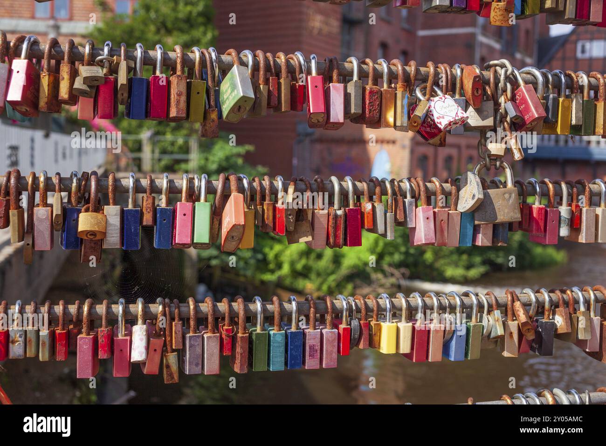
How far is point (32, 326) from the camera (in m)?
1.93
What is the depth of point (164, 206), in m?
1.94
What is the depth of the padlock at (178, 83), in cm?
193.1
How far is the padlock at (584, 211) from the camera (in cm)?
202.7
